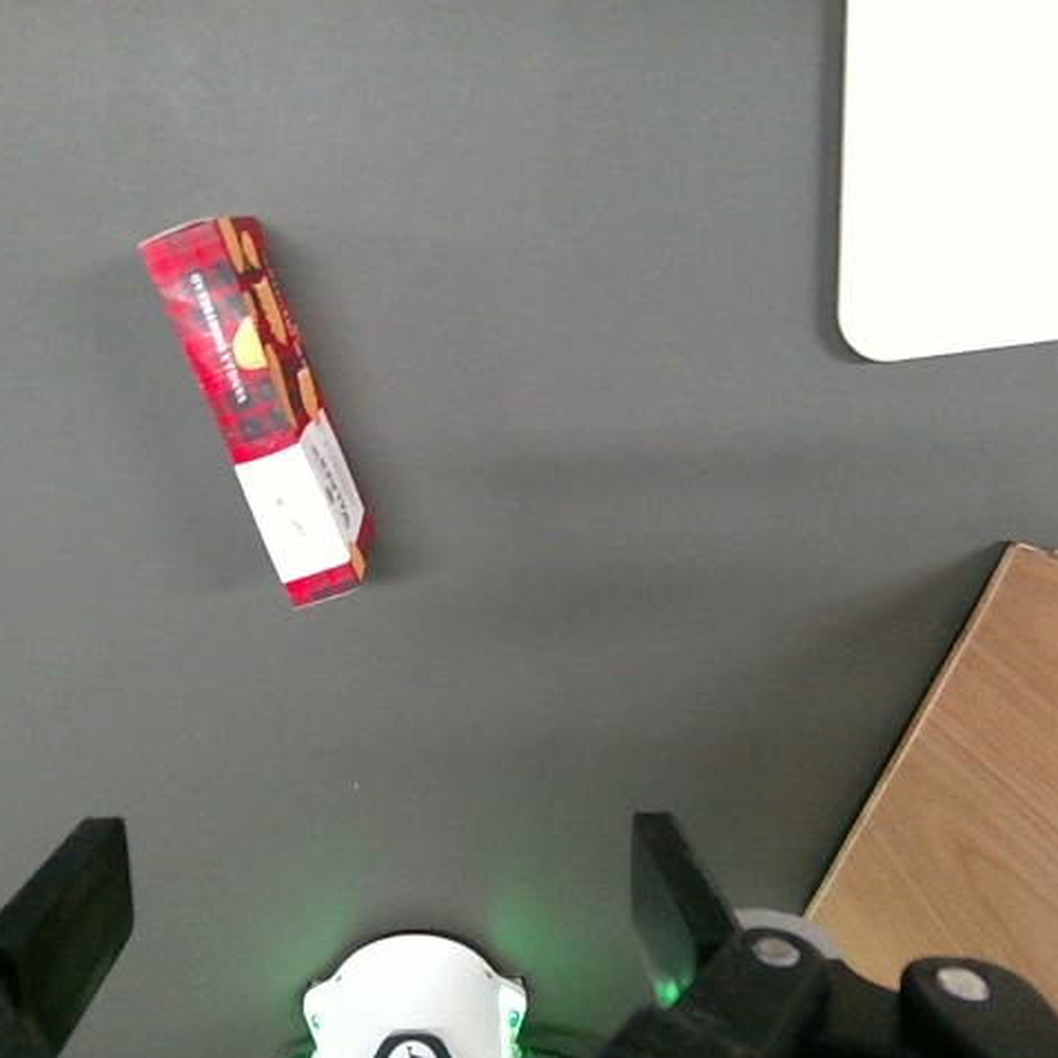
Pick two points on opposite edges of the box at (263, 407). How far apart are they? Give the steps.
True size ≈ 21.1 cm
Opposite edges: (194, 222), (334, 596)
Size in pixels = √((334 − 194)² + (596 − 222)²) = 399 px
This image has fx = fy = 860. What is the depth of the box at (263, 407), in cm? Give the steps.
Distance = focal length × true size / size in pixels = 860 × 21.1 / 399 = 45.5 cm
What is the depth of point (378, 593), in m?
0.606
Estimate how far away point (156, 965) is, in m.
0.723
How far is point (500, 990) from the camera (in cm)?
71.2
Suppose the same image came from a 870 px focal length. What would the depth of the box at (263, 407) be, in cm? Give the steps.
Distance = focal length × true size / size in pixels = 870 × 21.1 / 399 = 46.0 cm
